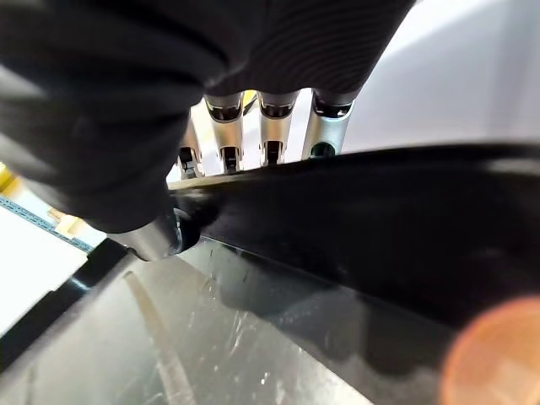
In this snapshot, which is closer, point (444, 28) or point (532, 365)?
point (532, 365)

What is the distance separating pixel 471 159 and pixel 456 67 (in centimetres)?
14.8

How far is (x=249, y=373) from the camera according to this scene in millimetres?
102

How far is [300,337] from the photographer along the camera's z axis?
0.102 m

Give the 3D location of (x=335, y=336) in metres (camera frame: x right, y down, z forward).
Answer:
(0.028, 0.044, 0.096)

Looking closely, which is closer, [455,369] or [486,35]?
[455,369]

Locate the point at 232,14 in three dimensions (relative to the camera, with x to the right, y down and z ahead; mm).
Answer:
(-5, -38, 50)

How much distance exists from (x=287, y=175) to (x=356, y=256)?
0.034m

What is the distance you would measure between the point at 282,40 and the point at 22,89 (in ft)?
0.178

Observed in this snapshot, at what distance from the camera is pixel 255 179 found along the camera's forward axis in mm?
80

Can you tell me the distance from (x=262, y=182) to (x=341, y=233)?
0.088 ft

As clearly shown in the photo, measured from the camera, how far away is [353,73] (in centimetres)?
7.7

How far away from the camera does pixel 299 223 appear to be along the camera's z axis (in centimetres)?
8.4

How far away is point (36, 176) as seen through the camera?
0.060 m

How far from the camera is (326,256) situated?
0.298ft

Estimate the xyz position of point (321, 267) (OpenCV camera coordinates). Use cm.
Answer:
(2.5, 2.0, 10.1)

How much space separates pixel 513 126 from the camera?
10.9 cm

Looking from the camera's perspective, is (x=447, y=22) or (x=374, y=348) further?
(x=447, y=22)

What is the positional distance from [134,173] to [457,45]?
194 millimetres

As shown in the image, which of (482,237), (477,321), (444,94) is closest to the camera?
(482,237)

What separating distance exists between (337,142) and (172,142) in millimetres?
81

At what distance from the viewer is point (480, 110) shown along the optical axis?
12.4 cm

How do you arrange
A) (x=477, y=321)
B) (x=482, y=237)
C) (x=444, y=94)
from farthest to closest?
1. (x=444, y=94)
2. (x=477, y=321)
3. (x=482, y=237)
